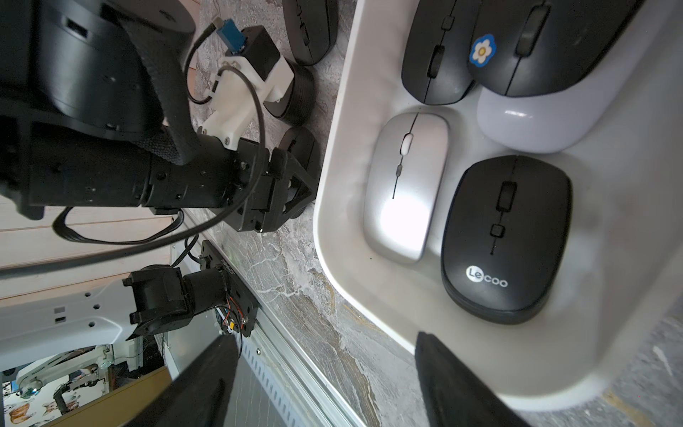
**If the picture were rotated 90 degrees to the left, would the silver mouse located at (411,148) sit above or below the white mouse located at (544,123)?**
Below.

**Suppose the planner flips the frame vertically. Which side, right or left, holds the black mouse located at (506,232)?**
Right.

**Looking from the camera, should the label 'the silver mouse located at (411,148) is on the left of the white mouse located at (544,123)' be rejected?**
No.

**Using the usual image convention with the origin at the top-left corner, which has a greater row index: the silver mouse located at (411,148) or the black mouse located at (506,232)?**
The black mouse.

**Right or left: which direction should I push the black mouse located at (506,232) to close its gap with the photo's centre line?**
Left.

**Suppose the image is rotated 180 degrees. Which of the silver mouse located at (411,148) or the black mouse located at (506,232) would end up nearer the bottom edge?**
The silver mouse.

